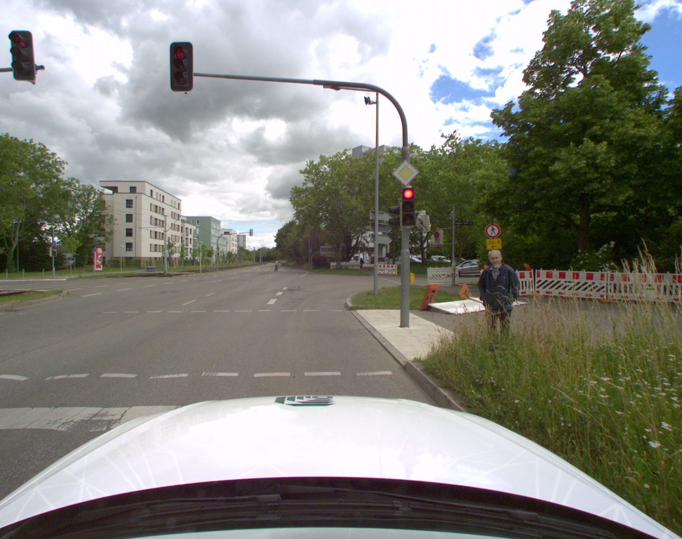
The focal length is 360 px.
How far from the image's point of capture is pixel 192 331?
7.60 metres

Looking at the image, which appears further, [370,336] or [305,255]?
[305,255]

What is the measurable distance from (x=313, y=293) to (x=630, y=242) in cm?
1572

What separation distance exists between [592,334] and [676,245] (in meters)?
12.7

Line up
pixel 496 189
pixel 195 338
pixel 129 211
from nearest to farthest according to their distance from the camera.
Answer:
pixel 195 338 < pixel 496 189 < pixel 129 211

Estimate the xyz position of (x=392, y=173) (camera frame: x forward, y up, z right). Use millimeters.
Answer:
(7727, 2027, 1037)

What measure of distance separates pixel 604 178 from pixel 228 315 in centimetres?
1338

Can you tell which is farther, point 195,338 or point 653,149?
point 653,149

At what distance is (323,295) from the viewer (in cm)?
1521

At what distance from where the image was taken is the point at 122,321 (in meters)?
8.83

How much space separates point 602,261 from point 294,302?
467 inches

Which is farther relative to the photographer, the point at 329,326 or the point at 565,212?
the point at 565,212

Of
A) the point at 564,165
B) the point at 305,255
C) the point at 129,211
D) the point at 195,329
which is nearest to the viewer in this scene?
the point at 195,329

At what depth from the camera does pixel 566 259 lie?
1701 centimetres

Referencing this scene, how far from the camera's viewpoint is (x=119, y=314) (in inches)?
393

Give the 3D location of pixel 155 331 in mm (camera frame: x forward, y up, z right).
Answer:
(7495, -1372, -4146)

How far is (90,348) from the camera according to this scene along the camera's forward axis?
19.6ft

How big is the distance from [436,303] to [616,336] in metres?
7.02

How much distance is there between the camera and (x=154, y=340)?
263 inches

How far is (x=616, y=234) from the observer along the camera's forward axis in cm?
1768

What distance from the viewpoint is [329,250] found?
55.4 meters

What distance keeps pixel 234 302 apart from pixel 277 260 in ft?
128

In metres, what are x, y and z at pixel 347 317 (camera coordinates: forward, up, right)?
(9.78, -1.28, 0.12)
